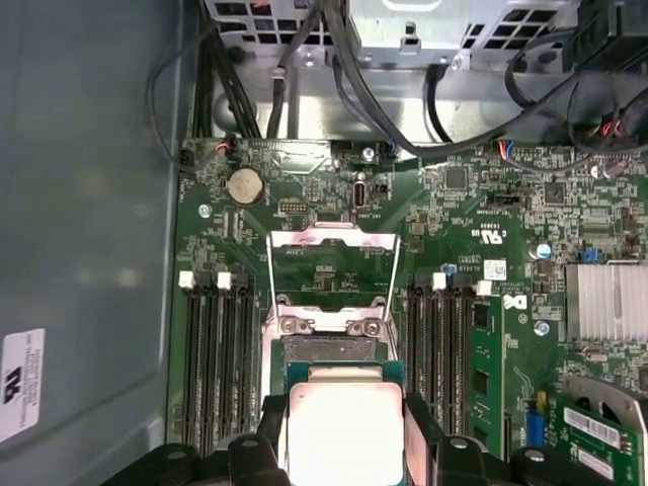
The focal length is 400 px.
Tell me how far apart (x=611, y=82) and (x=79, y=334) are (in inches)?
11.67

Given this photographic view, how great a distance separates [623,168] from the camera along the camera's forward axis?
233 millimetres

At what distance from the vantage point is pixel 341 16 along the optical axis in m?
0.170

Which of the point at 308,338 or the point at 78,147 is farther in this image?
the point at 308,338

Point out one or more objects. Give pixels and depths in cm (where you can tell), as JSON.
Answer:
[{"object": "green board", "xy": [456, 203], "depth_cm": 23.4}, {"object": "cpu cover", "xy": [328, 239]}]

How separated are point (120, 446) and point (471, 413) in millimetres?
175

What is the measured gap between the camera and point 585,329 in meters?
0.218

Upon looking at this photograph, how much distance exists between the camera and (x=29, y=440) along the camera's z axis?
12.2cm

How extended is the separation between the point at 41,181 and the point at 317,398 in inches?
4.61

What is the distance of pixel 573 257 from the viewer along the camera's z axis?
23.0 centimetres

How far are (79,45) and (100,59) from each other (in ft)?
0.050

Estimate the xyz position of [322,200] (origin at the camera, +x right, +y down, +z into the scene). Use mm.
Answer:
(0, -27, 234)

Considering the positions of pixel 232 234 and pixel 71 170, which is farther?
pixel 232 234

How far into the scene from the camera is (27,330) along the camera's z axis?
12.0 centimetres

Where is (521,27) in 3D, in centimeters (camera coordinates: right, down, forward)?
(11.4, -12.5, 22.6)

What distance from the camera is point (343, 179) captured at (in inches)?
9.27

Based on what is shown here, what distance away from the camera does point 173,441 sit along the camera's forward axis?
0.221m
